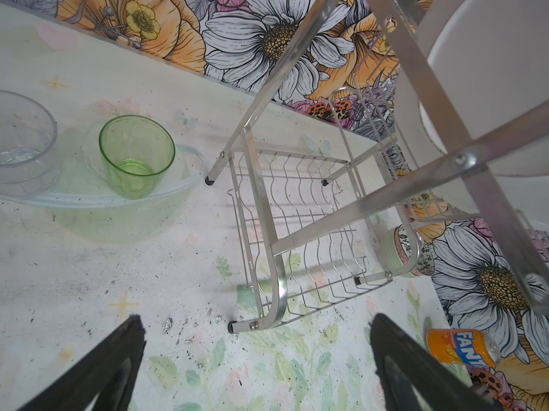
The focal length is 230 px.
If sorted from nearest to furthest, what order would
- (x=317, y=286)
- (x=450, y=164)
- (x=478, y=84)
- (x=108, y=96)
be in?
1. (x=450, y=164)
2. (x=478, y=84)
3. (x=108, y=96)
4. (x=317, y=286)

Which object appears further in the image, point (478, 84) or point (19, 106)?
point (19, 106)

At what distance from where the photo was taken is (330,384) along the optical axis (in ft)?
1.324

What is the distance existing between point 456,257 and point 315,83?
0.639 m

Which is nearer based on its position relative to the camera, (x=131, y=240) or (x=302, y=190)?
(x=131, y=240)

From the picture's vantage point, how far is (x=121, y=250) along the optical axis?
295 mm

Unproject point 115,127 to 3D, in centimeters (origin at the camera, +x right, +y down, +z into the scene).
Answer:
(-19.8, -9.1, 27.1)

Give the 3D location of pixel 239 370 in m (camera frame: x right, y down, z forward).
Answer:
(-0.050, 0.216, 0.329)

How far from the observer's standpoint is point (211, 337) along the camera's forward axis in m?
0.323

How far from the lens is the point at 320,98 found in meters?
0.672

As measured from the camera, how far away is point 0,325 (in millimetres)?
215

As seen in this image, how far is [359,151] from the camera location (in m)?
0.775

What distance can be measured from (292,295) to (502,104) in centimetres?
35.7

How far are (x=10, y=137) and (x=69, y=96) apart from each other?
11.4 centimetres

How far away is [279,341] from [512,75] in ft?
1.276

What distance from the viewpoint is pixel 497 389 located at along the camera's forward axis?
2.161ft

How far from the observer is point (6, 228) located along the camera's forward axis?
0.786 feet
